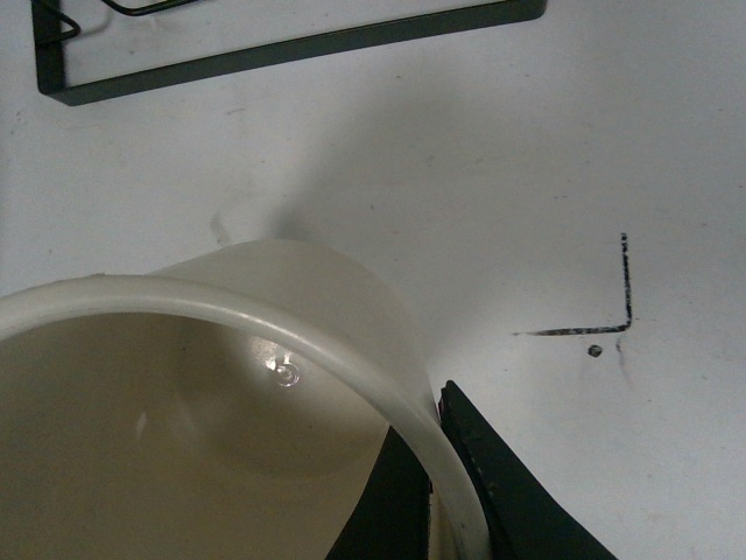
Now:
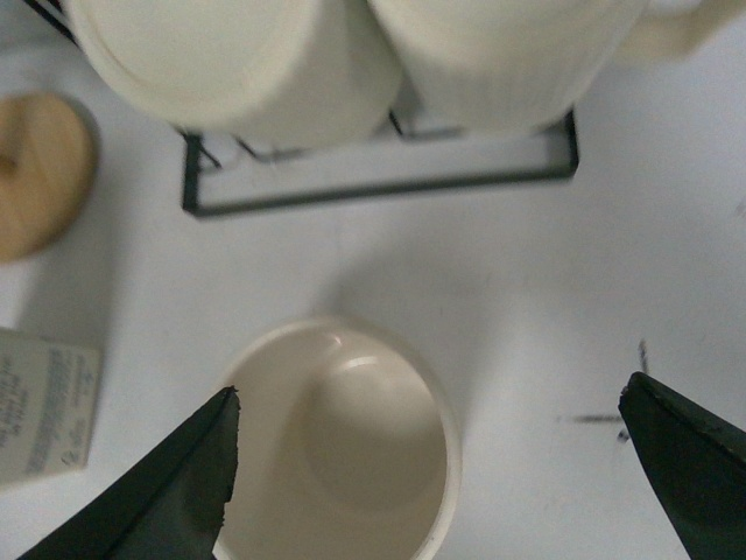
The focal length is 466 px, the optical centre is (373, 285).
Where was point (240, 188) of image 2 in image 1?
[114, 57]
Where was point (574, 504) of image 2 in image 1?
[531, 432]
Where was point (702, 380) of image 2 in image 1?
[696, 279]
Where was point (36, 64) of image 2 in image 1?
out of view
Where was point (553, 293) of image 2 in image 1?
[513, 175]
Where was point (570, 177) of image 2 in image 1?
[541, 15]
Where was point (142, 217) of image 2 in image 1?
[0, 105]
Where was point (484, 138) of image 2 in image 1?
out of view
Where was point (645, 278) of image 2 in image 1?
[633, 149]
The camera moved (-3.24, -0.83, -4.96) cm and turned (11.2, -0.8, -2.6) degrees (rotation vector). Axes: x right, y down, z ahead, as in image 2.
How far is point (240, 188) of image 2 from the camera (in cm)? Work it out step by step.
Same point in image 1: (114, 57)
Lens distortion: small
Without the rotation = (114, 57) rotated by (-11.2, 0.8, 2.6) degrees = (149, 152)
Disparity in x = 149 - 240 = -91 px
Pixels from centre = 149 - 373 = -224 px
Depth = (focal length · move right - pixels from centre · move ahead) / disparity = (466 · (-3.24) - (-224) · (-4.96)) / (-91) = (-1509.84 - 1111.04) / (-91) = -2620.88 / (-91) = 28.8 cm
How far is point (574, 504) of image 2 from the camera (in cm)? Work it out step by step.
Same point in image 1: (531, 432)
Lens distortion: small
Without the rotation = (531, 432) rotated by (-11.2, 0.8, 2.6) degrees = (543, 549)
Disparity in y = 549 - 504 = 45 px
Pixels from centre = 549 - 285 = 264 px
Depth = (focal length · move down - pixels from centre · move ahead) / disparity = (466 · (-0.83) - 264 · (-4.96)) / 45 = (-386.78 - (-1309.44)) / 45 = 922.66 / 45 = 20.5 cm
